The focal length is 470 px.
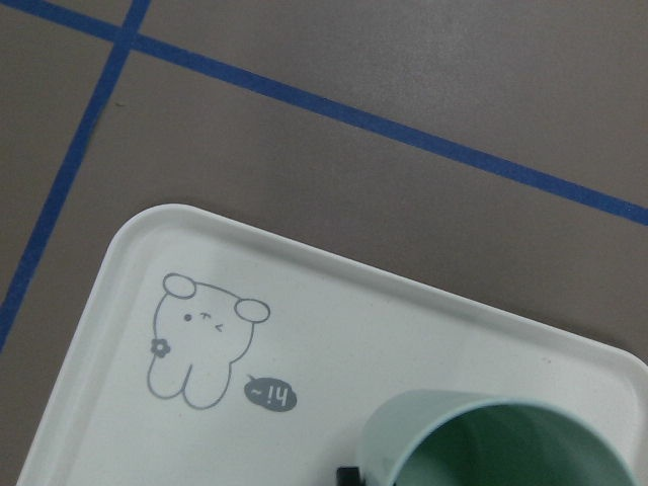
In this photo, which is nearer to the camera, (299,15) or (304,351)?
(304,351)

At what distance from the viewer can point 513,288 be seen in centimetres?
26.2

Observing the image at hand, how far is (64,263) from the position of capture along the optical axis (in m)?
0.25

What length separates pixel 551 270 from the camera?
265mm

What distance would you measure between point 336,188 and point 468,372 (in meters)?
0.12

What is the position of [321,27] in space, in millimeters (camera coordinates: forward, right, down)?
(273, -2, -125)

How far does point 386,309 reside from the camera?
256mm

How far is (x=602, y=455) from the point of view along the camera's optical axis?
148 millimetres

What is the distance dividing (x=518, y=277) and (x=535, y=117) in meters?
0.10

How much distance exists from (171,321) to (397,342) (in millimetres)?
122

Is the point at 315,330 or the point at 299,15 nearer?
the point at 315,330

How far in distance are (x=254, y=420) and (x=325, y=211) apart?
0.12 metres

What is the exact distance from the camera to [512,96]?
0.28 metres

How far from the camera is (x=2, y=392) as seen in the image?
243mm

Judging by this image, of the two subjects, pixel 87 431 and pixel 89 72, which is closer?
pixel 87 431

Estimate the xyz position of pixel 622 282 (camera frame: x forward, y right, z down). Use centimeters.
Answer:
(26.6, 17.0, 2.4)

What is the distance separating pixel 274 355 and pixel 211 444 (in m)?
0.06

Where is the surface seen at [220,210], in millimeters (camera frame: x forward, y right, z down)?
(259, -58, -17)

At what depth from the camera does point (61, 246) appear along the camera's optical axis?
0.829ft

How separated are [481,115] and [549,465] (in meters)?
0.19

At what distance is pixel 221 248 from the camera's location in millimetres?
254
